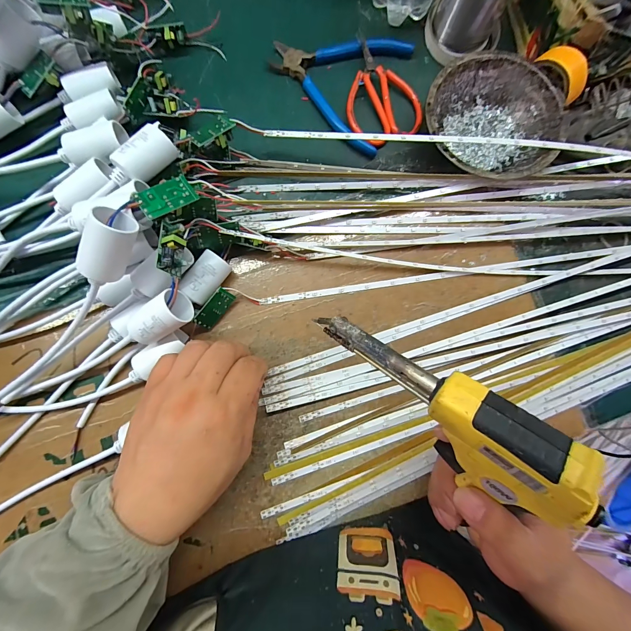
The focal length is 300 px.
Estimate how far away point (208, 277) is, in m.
0.25
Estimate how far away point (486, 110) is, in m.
0.28
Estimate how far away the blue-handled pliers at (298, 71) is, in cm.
31.2
